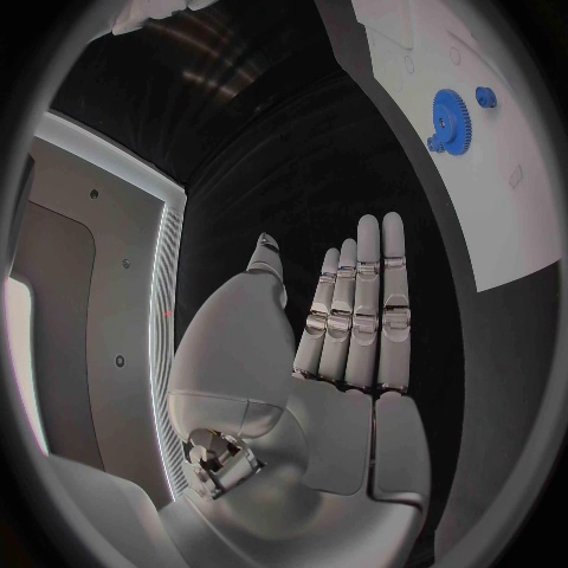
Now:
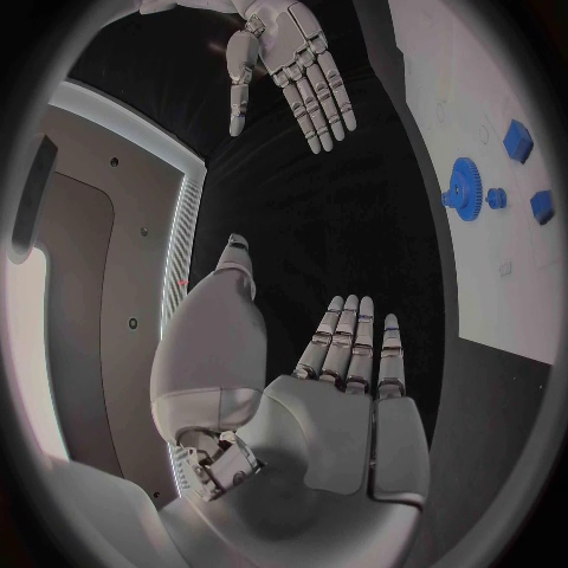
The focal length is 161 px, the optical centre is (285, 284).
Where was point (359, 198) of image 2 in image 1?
[339, 194]
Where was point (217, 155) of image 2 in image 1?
[195, 181]
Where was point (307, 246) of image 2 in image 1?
[291, 253]
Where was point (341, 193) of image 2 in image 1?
[321, 193]
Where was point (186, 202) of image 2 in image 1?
[167, 231]
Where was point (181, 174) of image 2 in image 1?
[161, 203]
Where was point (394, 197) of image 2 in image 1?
[375, 185]
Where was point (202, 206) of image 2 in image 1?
[184, 233]
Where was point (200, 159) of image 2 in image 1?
[180, 186]
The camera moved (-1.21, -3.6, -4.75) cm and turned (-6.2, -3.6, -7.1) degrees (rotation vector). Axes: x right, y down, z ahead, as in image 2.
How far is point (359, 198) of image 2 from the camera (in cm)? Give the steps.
Same point in image 1: (339, 194)
Lens distortion: too large to triangulate
Depth by eye ≈ 58.7 cm
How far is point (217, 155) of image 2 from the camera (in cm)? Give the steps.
Same point in image 1: (195, 181)
Lens distortion: too large to triangulate
Depth by eye ≈ 139.2 cm
